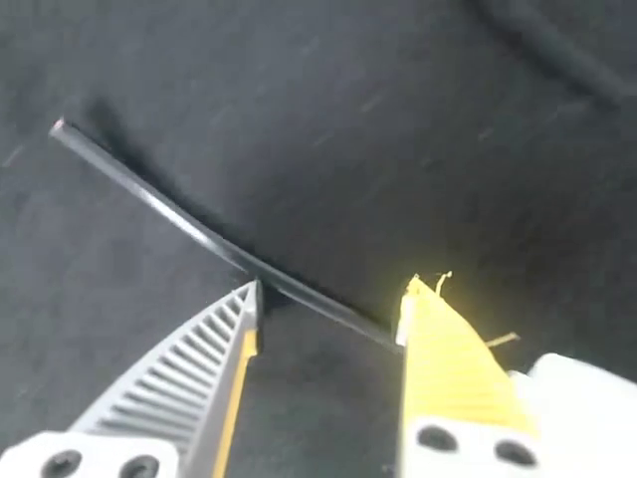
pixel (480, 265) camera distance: 5 in
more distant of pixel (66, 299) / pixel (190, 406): Pixel (66, 299)
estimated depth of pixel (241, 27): 4 in
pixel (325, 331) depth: 5 in
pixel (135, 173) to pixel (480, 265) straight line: 4 in
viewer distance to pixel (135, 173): 5 in
